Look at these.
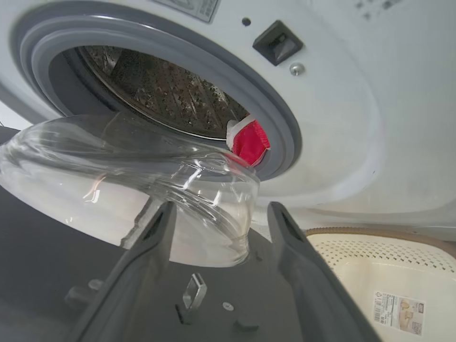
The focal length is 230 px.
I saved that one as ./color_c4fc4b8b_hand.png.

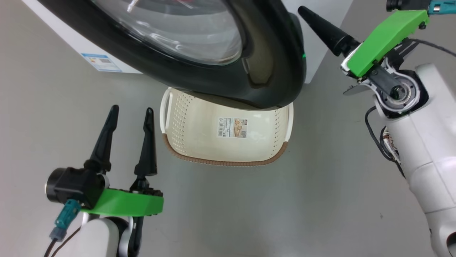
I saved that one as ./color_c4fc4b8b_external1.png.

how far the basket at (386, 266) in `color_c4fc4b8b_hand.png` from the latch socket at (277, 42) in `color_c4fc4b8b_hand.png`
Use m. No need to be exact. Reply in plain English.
A straight line from the basket at (386, 266) in `color_c4fc4b8b_hand.png` to the latch socket at (277, 42) in `color_c4fc4b8b_hand.png` would be 0.49 meters long.
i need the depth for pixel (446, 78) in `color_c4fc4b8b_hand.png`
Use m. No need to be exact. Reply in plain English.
Measured from the camera, pixel (446, 78) in `color_c4fc4b8b_hand.png` is 0.13 meters away.
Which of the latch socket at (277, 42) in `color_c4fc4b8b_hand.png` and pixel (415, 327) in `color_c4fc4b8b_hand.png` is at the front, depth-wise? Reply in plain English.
Of the latch socket at (277, 42) in `color_c4fc4b8b_hand.png` and pixel (415, 327) in `color_c4fc4b8b_hand.png`, the one in front from the camera's view is the latch socket at (277, 42) in `color_c4fc4b8b_hand.png`.
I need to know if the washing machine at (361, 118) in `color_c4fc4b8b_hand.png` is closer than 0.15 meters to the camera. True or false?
false
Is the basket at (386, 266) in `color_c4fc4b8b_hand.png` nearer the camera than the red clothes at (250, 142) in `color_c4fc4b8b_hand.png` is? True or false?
false
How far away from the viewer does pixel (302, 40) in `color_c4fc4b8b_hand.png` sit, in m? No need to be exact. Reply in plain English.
Along the camera's viewing axis, pixel (302, 40) in `color_c4fc4b8b_hand.png` is 0.15 meters out.
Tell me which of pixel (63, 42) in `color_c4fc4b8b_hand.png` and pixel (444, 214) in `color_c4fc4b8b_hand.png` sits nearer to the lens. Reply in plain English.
Between pixel (63, 42) in `color_c4fc4b8b_hand.png` and pixel (444, 214) in `color_c4fc4b8b_hand.png`, the one more in the foreground is pixel (63, 42) in `color_c4fc4b8b_hand.png`.
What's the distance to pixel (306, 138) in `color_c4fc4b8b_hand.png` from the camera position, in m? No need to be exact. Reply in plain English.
Seen from the camera, pixel (306, 138) in `color_c4fc4b8b_hand.png` lies at a depth of 0.24 meters.
